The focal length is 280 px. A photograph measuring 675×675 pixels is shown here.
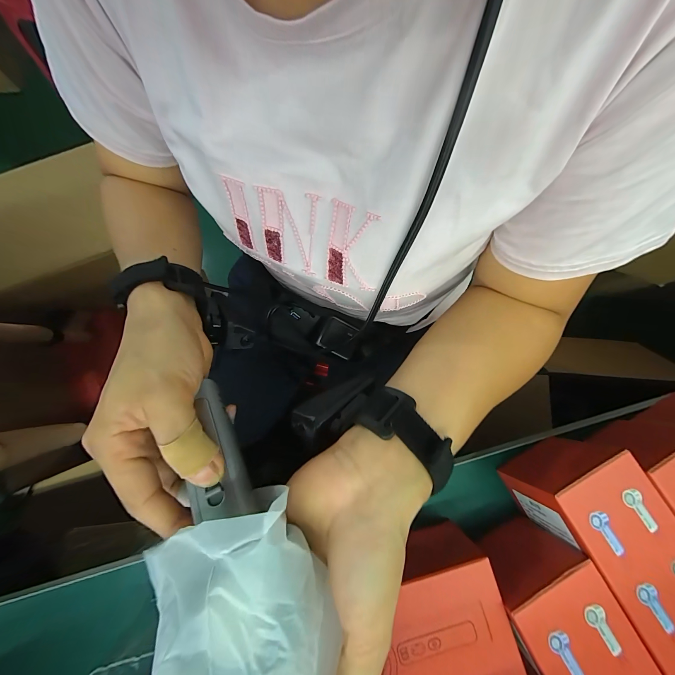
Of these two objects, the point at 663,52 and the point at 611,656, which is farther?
the point at 611,656

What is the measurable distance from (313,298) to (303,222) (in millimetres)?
178

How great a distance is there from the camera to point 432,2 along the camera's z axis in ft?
0.37

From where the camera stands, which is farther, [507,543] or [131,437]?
[507,543]

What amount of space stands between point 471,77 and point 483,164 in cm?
3.8

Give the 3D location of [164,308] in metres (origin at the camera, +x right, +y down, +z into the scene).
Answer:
(-0.111, -0.019, 0.183)

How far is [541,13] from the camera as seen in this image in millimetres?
105

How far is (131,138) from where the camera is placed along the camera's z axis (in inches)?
9.39

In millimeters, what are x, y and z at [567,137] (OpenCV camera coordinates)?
(105, -91, 129)

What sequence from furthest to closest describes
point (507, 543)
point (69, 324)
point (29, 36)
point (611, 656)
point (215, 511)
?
point (29, 36), point (69, 324), point (507, 543), point (611, 656), point (215, 511)

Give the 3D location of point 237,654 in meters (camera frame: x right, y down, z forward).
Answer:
(-0.039, 0.125, 0.112)

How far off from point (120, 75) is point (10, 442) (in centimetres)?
68.2

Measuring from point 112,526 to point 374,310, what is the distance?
68.2cm

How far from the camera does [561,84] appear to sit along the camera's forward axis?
0.372 ft

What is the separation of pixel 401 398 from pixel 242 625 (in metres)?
0.13

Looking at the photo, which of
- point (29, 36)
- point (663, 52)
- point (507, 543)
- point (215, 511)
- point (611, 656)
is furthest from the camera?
point (29, 36)

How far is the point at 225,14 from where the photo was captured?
0.14 metres

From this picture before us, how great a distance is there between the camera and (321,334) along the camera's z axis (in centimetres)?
37.6

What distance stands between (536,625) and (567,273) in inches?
9.91

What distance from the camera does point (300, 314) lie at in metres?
0.42

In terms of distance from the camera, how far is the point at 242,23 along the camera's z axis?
0.465 feet

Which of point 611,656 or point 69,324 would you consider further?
point 69,324

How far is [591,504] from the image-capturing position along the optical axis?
0.724ft
